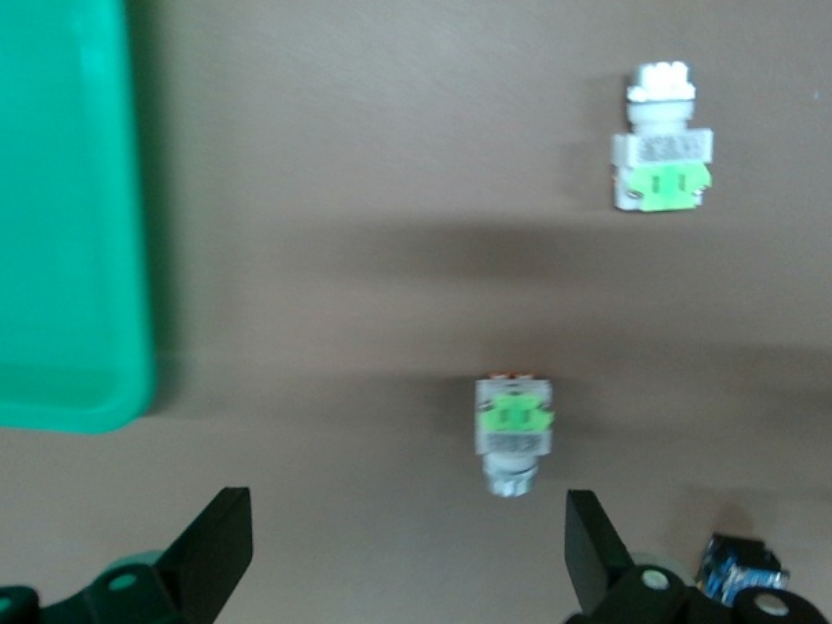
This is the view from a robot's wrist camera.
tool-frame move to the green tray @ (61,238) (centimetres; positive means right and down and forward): [-19.1, -8.4, 12.1]
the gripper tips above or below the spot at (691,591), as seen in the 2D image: above
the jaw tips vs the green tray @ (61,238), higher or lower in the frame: lower
